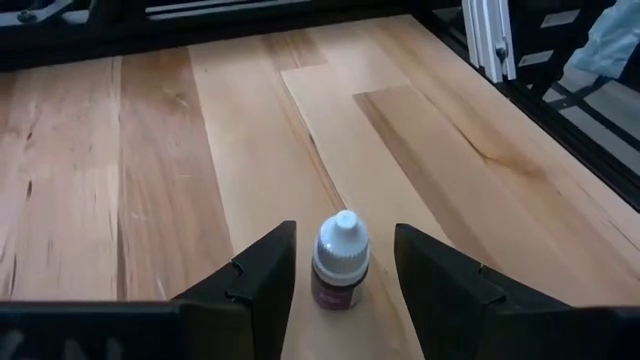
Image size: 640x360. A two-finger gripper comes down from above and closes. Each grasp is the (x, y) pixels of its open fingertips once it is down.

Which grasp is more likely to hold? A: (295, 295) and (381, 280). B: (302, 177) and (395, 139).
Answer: A

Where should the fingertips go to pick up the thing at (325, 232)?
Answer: [[282, 265], [392, 288]]

